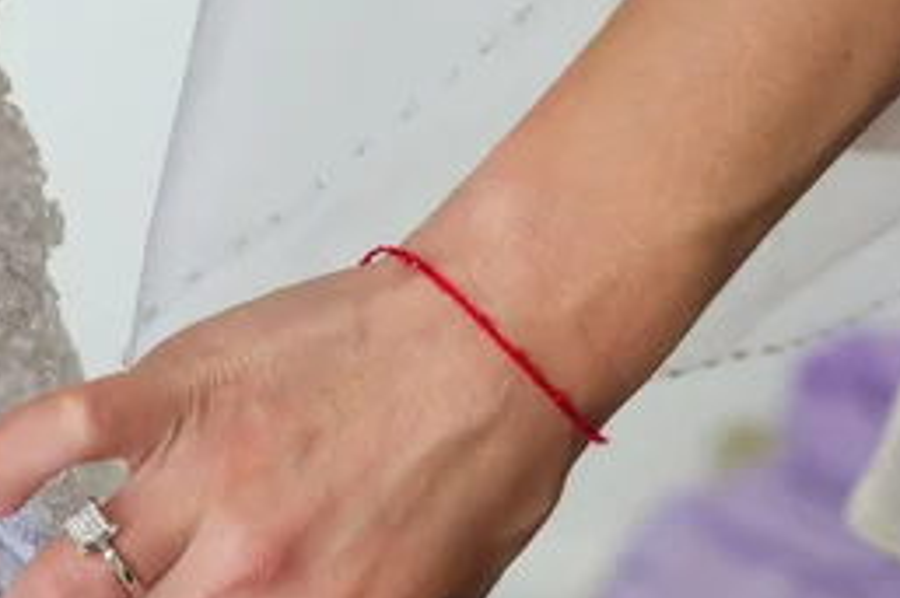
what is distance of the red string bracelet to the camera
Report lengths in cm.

About 71.2 centimetres.

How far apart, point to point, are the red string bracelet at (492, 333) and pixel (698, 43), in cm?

About 7.2 centimetres.

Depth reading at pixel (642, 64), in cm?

About 70.8 centimetres.

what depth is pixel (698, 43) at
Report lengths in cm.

About 70.7 centimetres.

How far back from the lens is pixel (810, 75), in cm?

About 71.5 centimetres.

